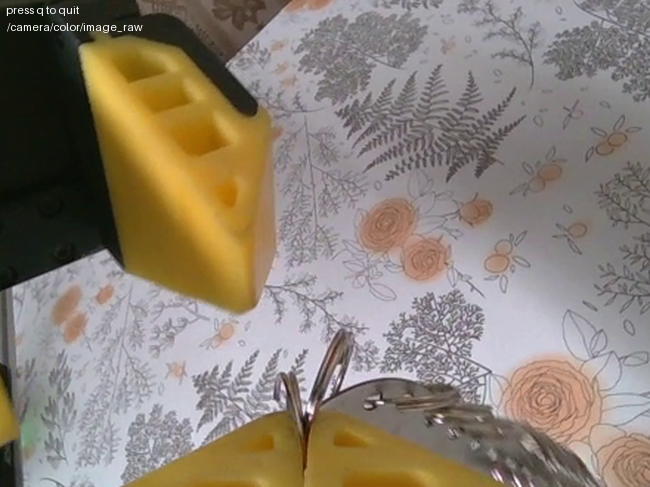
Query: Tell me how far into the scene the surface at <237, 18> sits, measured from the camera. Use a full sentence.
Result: The distance between the camera and the surface at <237, 18> comes out to 68.5 centimetres.
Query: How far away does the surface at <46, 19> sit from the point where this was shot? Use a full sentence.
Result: Measured from the camera, the surface at <46, 19> is 12.4 centimetres away.
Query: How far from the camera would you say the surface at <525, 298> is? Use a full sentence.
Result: Along the camera's viewing axis, the surface at <525, 298> is 29.0 centimetres out.
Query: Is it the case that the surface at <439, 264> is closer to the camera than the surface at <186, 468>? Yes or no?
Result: No.
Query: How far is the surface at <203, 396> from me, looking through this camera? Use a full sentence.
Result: In camera coordinates, the surface at <203, 396> has a depth of 37.0 centimetres.
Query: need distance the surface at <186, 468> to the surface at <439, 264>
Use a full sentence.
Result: Between the surface at <186, 468> and the surface at <439, 264>, the distance is 26.8 centimetres.
